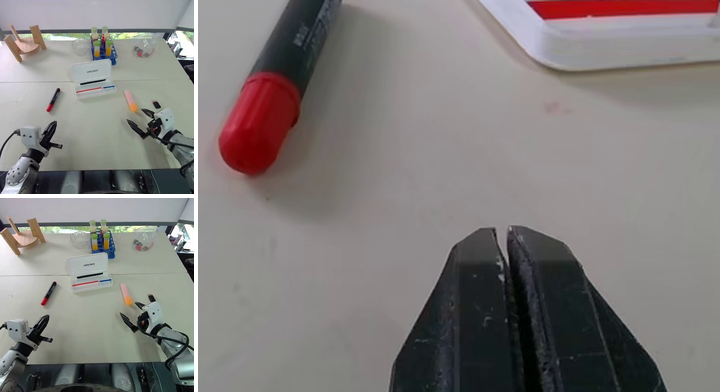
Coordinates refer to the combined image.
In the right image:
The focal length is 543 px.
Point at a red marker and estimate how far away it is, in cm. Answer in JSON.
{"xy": [279, 66], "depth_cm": 17.0}
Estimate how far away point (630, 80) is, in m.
0.24
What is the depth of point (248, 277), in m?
0.13
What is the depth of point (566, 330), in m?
0.07
